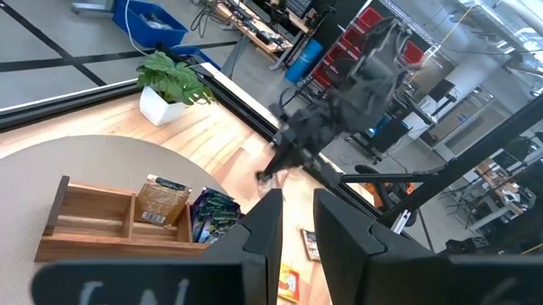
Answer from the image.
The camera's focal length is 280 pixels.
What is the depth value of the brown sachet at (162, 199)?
about 385 millimeters
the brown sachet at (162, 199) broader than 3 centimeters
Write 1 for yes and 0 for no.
1
